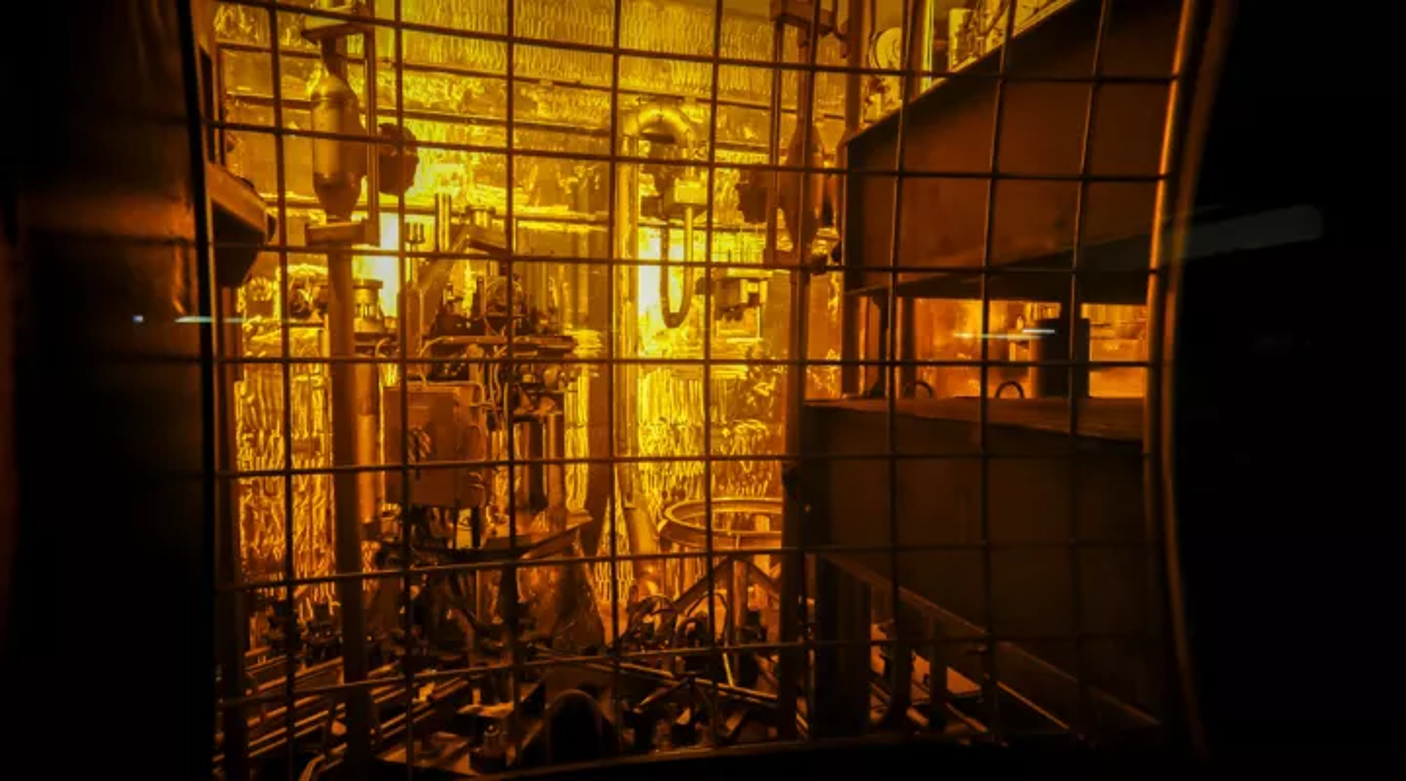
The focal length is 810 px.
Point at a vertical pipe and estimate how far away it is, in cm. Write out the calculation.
Location: (789, 520)
Opposite edges: (778, 22), (789, 737)
Apparent size = √((789 − 778)² + (737 − 22)²) = 715 px
True size ≈ 214.0 cm
Depth = focal length × true size ÷ apparent size = 810 × 214.0 ÷ 715 = 242.4 cm
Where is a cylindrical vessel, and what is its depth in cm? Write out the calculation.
Location: (332, 151)
Opposite edges: (330, 71), (340, 217)
Apparent size = √((340 − 330)² + (217 − 71)²) = 146 px
True size ≈ 46.2 cm
Depth = focal length × true size ÷ apparent size = 810 × 46.2 ÷ 146 = 256.3 cm
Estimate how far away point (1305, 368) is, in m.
1.457
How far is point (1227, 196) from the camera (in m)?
1.444
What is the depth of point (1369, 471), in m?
1.456
